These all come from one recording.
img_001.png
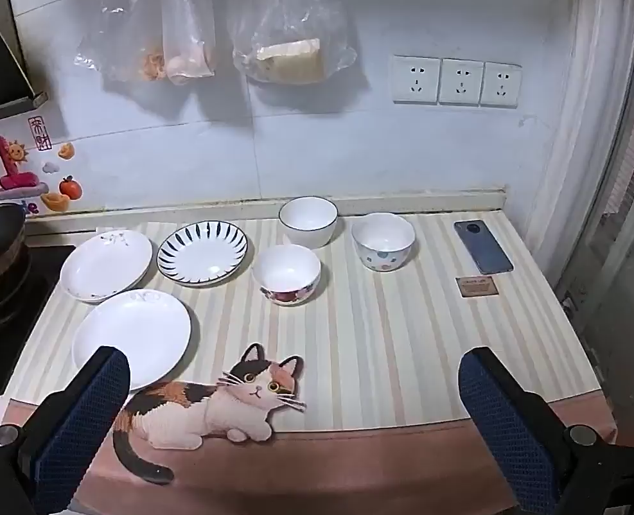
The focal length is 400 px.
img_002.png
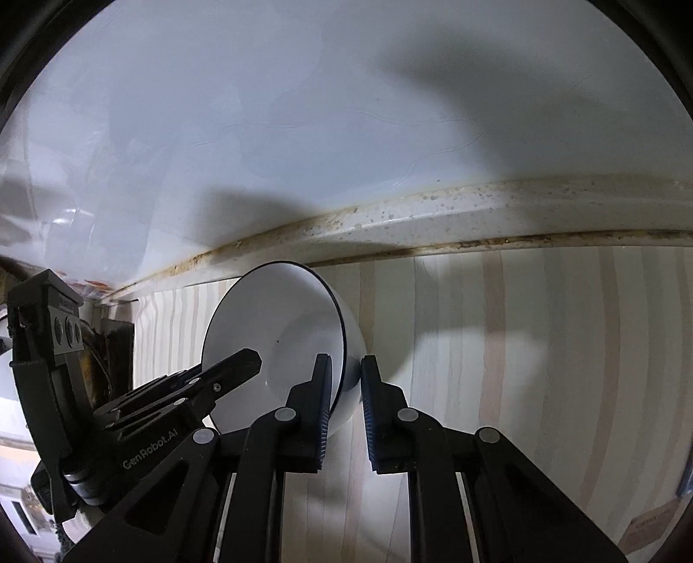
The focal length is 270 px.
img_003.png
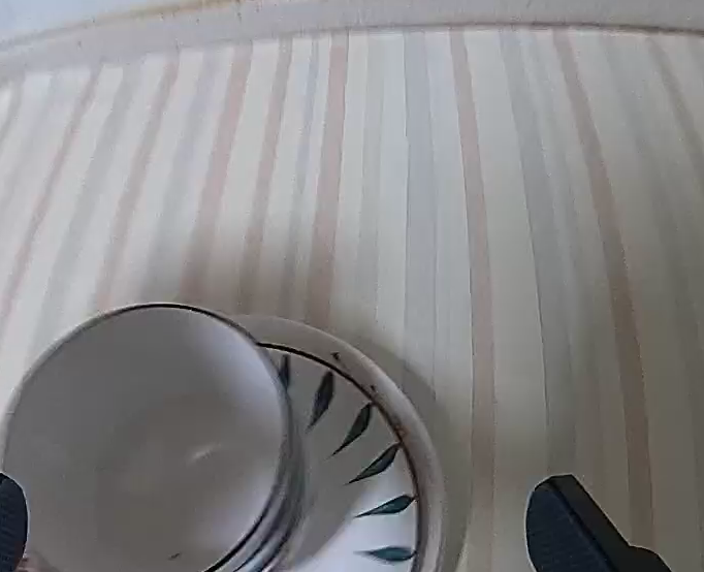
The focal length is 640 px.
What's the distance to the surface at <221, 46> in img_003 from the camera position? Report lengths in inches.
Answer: 19.8
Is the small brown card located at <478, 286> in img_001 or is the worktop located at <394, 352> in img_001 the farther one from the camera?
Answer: small brown card
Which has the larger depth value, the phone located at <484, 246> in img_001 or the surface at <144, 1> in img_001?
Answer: phone located at <484, 246> in img_001
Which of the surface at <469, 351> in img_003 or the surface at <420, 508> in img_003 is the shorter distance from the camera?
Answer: surface at <420, 508> in img_003
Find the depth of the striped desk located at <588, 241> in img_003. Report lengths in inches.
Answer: 14.5
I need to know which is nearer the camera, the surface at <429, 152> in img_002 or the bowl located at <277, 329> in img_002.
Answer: surface at <429, 152> in img_002
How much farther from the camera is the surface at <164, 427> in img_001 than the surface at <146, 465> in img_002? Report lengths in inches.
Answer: 16.0
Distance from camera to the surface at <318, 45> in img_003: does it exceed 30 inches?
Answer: no
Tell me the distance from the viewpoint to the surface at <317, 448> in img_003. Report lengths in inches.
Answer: 11.7
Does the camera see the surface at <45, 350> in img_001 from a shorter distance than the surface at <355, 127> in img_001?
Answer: yes
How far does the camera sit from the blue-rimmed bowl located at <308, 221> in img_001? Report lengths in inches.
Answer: 30.9
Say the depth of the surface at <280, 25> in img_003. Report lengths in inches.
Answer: 19.2
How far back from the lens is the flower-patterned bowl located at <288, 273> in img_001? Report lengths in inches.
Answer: 28.0
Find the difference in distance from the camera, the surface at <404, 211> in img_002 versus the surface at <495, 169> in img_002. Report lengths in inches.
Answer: 1.2
